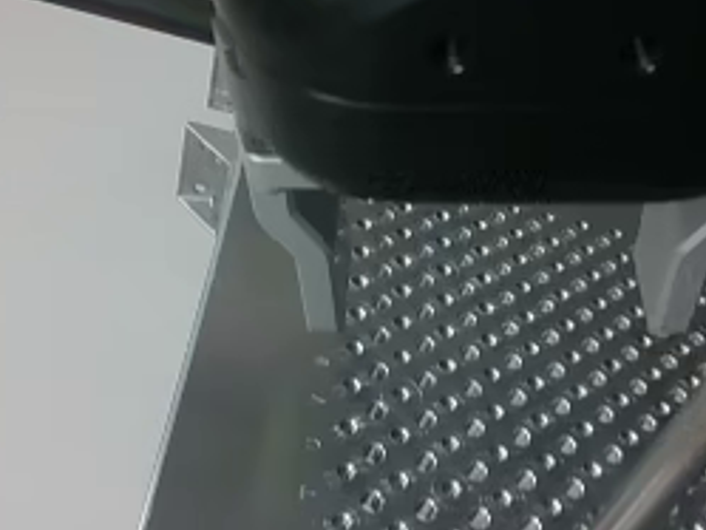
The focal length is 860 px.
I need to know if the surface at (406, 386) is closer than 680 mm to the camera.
Yes.
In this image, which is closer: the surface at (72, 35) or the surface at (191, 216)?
The surface at (191, 216).
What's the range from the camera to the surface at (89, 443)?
313 mm.
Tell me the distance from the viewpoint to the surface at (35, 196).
410 mm.
